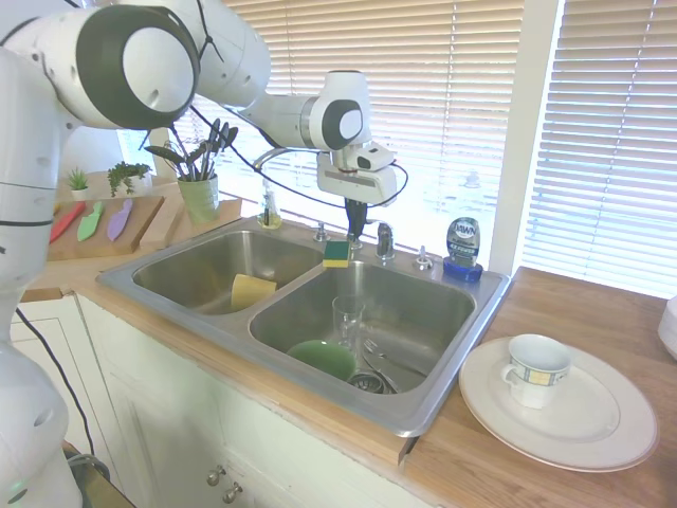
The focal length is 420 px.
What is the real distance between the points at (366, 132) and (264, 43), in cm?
30.6
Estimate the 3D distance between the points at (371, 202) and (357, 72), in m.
0.24
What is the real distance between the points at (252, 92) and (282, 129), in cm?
20.0
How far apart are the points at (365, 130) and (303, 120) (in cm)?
14.2
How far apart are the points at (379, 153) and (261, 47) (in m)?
0.34
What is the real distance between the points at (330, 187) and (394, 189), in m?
0.16
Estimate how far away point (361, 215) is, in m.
0.89
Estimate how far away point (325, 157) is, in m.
0.89
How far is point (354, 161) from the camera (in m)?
0.79
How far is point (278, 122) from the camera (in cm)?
73.1
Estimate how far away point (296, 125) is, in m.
0.71
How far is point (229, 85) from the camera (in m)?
0.50
